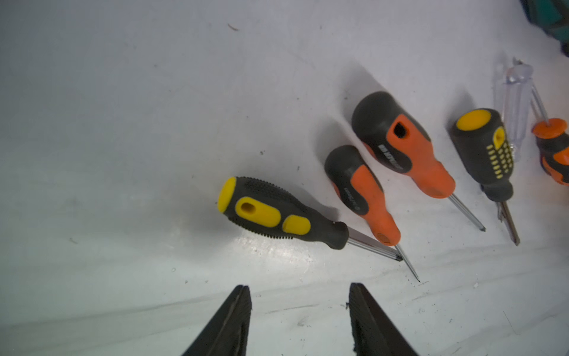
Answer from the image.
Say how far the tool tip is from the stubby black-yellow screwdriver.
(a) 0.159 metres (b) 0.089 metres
(a)

